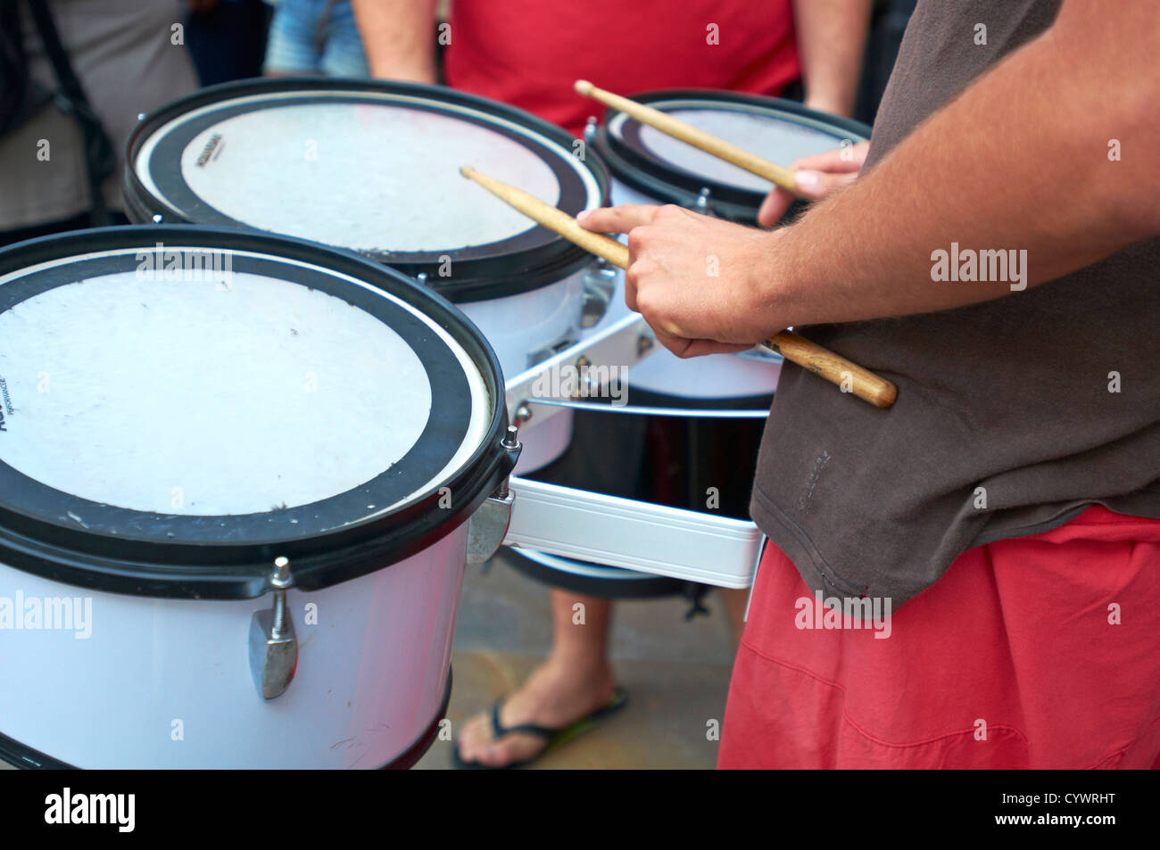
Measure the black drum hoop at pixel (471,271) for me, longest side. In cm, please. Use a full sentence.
The real-world length of the black drum hoop at pixel (471,271) comes to approximately 34.5 centimeters.
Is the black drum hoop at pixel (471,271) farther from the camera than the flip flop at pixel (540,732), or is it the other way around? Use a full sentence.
Seen from the camera, of the black drum hoop at pixel (471,271) and the flip flop at pixel (540,732) the further one is the flip flop.
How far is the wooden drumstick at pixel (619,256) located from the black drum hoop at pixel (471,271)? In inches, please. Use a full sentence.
distance from the wooden drumstick at pixel (619,256) to the black drum hoop at pixel (471,271) is roughly 4.3 inches
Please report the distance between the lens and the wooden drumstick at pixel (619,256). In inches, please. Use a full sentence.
The wooden drumstick at pixel (619,256) appears at a camera distance of 44.8 inches.
